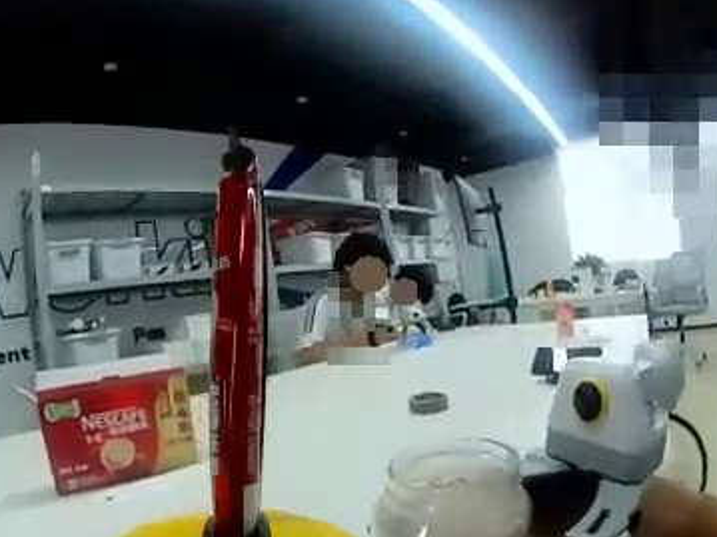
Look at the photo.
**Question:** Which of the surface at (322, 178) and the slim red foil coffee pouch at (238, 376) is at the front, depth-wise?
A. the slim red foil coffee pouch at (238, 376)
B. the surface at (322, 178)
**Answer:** A

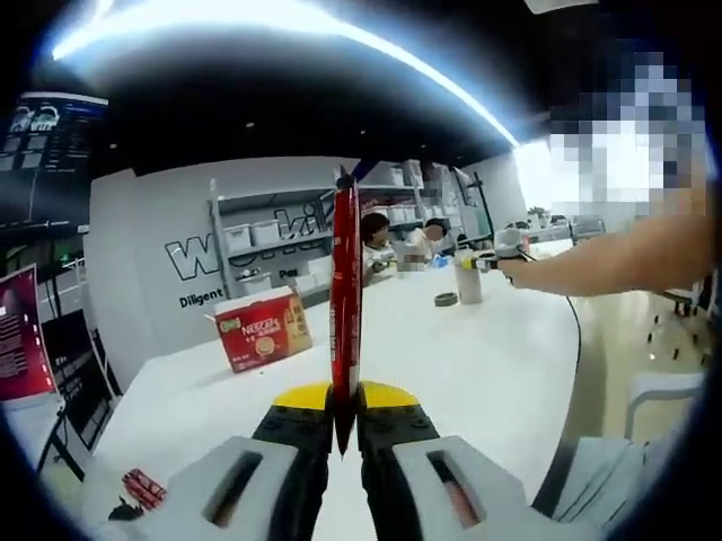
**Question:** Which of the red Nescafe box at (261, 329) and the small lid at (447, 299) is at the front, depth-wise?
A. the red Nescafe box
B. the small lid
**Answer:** A

